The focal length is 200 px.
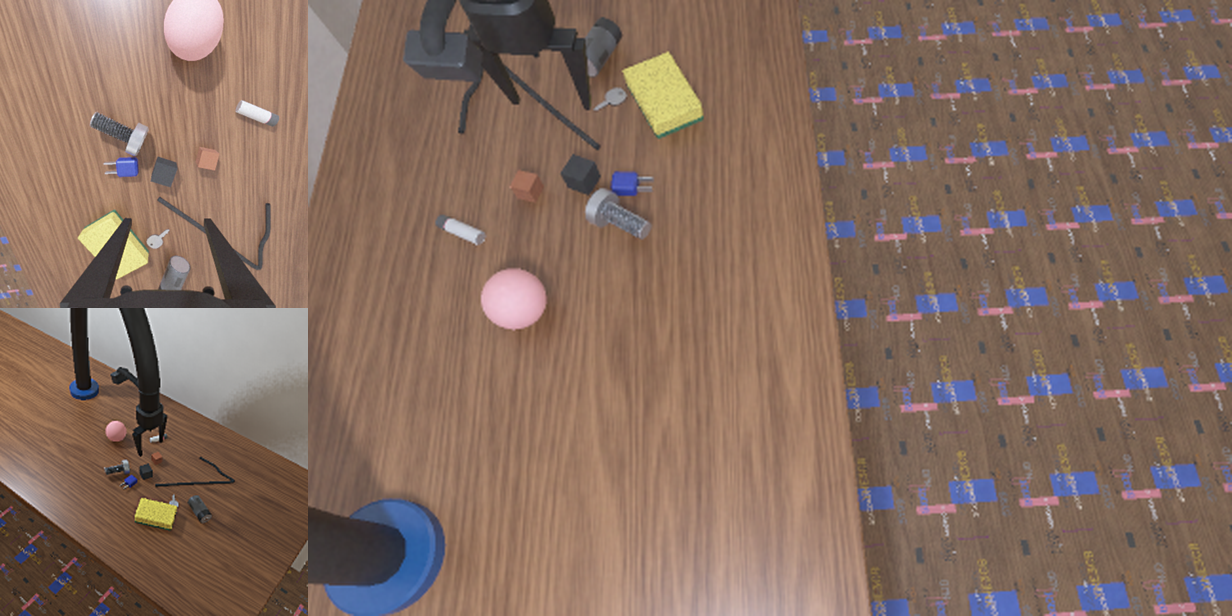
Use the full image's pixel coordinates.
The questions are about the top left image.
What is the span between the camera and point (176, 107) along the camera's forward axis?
24.2 cm

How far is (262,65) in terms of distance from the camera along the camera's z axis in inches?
8.89

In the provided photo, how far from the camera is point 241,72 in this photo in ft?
0.751

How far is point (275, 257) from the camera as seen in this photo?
28.9 centimetres

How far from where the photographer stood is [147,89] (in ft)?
0.786

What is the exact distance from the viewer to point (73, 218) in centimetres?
28.8

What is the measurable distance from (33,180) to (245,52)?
0.312 meters

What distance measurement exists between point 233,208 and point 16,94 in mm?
317

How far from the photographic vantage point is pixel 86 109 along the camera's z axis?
249 millimetres

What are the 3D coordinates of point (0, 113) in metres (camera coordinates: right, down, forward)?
(-0.186, -0.047, 0.256)

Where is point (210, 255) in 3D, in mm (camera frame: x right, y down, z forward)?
(91, 162, 293)

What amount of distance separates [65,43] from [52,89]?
2.09 inches

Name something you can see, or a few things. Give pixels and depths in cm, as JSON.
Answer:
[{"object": "sponge", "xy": [103, 232], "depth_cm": 26.2}, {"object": "key", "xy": [156, 239], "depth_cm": 28.7}, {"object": "plug", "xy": [125, 166], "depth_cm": 24.7}, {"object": "cube", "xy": [164, 172], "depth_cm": 23.6}, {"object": "block", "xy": [207, 158], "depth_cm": 23.4}, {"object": "bolt", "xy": [121, 132], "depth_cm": 22.7}]

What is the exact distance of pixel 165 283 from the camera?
277mm
